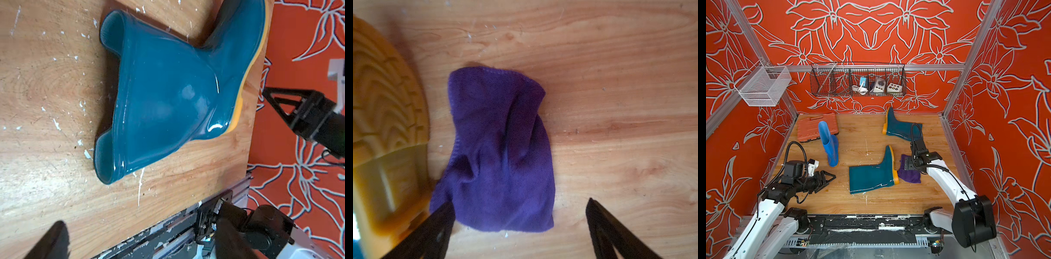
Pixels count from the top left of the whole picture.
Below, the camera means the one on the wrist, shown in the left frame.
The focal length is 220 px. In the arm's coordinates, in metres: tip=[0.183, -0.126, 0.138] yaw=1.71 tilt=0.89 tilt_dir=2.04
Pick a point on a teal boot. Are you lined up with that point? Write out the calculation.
Teal boot: at (173, 90)
Going straight down, the gripper lands at: (17, 151)
Error right in the image ≈ 0.152 m
Error up in the image ≈ 0.030 m
Image right, in the arm's axes = (cos(yaw), sin(yaw)) = (cos(1.71), sin(1.71)) = (-0.139, 0.990)
Image up, in the arm's axes = (-sin(yaw), cos(yaw)) = (-0.990, -0.139)
Move = error right · image right + error up · image up = 0.152 · (-0.139, 0.990) + 0.030 · (-0.990, -0.139) = (-0.051, 0.146) m
Goal = tip + move = (0.183, -0.126) + (-0.051, 0.146) = (0.132, 0.020) m
Distance to move = √((-0.051)² + 0.146²) = 0.155 m
Lined up (within 0.02 m)? 0.155 ≥ 0.02, so no
